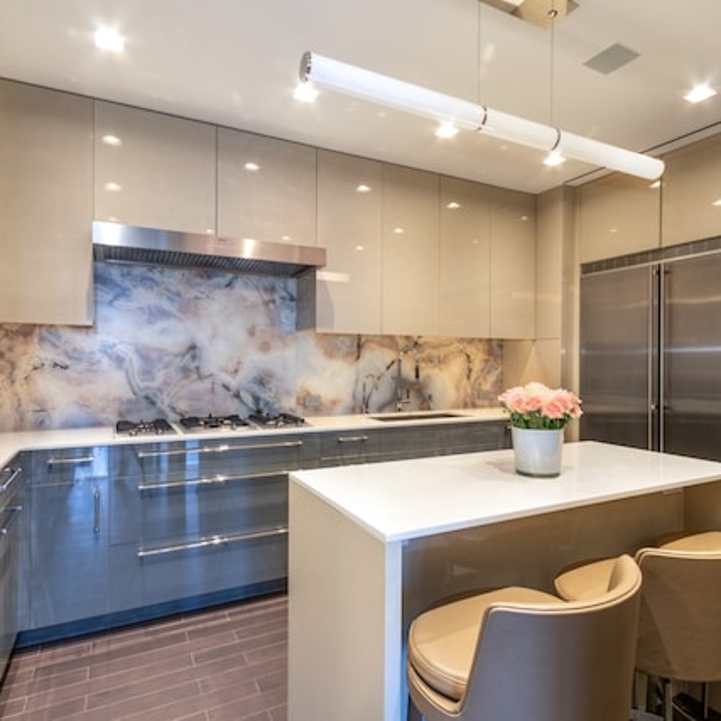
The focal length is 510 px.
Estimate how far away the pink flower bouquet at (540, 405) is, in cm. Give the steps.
Opposite edges: (498, 402), (581, 402)
True span ≈ 29.5 cm
Span in pixels = 581 − 498 = 83 px
Distance = focal length × true span ÷ span in pixels = 510 × 29.5 ÷ 83 = 181.3 cm
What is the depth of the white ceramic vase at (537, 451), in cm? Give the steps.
Opposite edges: (512, 450), (563, 450)
True span ≈ 18.0 cm
Span in pixels = 563 − 512 = 51 px
Distance = focal length × true span ÷ span in pixels = 510 × 18.0 ÷ 51 = 180.0 cm
